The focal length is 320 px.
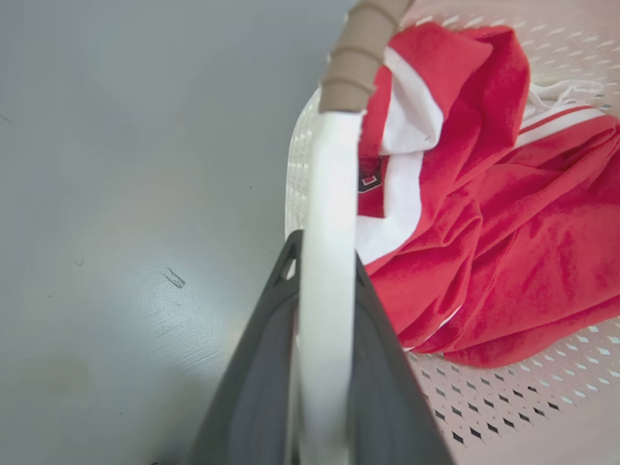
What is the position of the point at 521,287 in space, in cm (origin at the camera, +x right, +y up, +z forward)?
(13.0, -3.4, 19.3)

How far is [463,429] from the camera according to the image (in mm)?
184

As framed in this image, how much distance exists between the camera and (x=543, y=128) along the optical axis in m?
0.191

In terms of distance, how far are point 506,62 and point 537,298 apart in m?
0.143

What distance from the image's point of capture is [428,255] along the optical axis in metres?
0.157

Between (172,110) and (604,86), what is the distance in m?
0.306

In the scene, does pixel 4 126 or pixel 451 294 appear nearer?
pixel 451 294

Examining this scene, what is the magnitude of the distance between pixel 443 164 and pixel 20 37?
34.1cm

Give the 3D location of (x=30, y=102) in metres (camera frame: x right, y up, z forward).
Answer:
(-0.238, 0.111, 0.252)

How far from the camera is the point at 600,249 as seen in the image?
0.618 feet

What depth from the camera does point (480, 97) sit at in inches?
5.24

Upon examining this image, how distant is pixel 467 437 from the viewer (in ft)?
0.593

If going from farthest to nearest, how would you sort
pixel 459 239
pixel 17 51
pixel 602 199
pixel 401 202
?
pixel 17 51
pixel 602 199
pixel 459 239
pixel 401 202

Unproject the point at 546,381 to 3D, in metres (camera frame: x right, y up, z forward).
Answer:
(0.156, -0.099, 0.205)

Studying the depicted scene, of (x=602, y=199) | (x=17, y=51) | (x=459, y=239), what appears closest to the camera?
(x=459, y=239)

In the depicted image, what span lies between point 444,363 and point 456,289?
75mm

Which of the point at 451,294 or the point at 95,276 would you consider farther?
the point at 95,276

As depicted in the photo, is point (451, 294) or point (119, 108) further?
point (119, 108)

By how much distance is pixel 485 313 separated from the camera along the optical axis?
19.5cm

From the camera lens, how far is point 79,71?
255 mm

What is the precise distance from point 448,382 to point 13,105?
40.1 centimetres

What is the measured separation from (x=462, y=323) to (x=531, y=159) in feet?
0.362

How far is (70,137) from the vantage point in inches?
10.16
